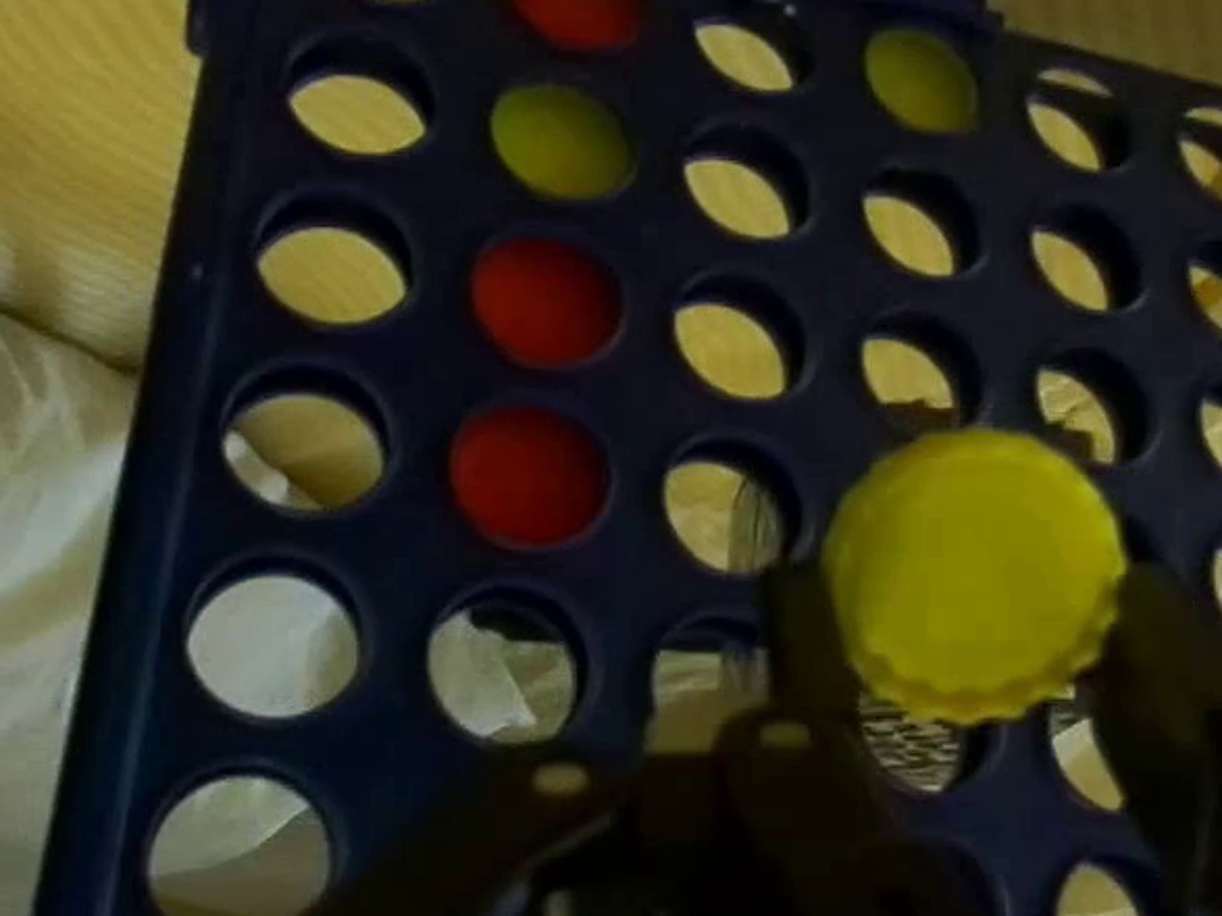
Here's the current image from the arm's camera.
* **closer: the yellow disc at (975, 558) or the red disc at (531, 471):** The yellow disc
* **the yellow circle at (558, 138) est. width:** 0.02 m
